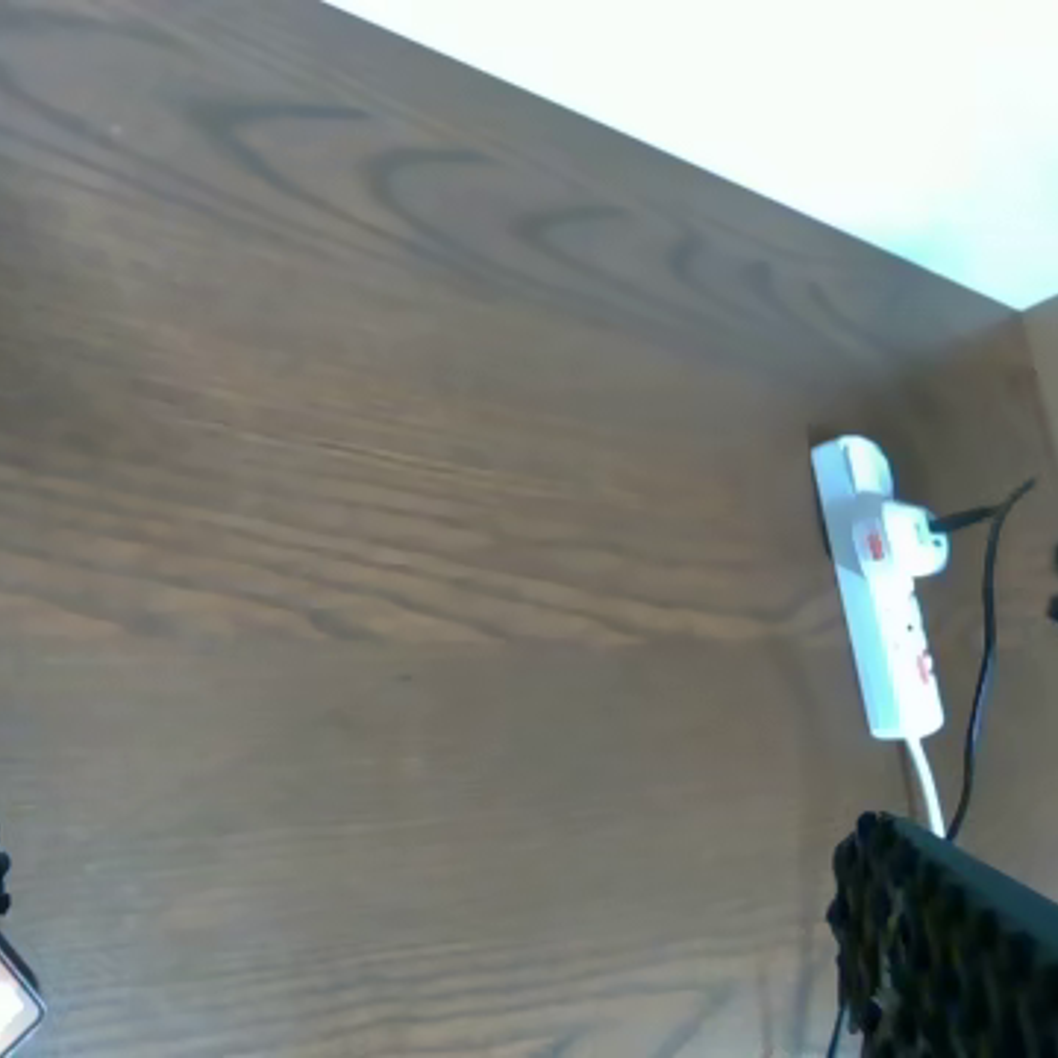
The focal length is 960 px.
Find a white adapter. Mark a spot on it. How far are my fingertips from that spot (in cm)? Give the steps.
Where the fingertips would meet: pixel (410, 867), depth ≈ 9.5 cm
White adapter: pixel (886, 542), depth ≈ 60.8 cm
Forward = object depth − fingertip depth = 60.8 − 9.5 = 51.3 cm
Right of the fingertips ≈ 29.9 cm
Down from the fingertips ≈ -2.5 cm
Distance = √(forward² + right² + down²) = √(51.3² + 29.9² + (-2.5)²) = 59.4 cm
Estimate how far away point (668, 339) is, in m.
0.616
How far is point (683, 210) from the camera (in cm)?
66.6
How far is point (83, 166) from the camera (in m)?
0.406
